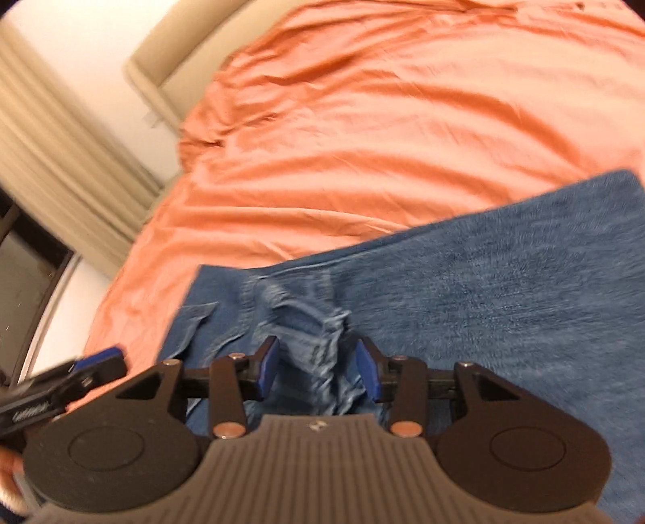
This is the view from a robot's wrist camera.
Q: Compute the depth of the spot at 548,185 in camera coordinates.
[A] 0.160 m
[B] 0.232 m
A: [A] 0.160 m
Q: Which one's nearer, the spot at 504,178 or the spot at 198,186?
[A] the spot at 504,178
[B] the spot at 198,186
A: [A] the spot at 504,178
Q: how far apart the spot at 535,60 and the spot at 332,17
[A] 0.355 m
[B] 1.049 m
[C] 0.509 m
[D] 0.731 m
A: [C] 0.509 m
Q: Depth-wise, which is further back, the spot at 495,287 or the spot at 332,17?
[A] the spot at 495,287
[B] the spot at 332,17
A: [B] the spot at 332,17
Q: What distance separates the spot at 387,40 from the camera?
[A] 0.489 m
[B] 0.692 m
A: [A] 0.489 m
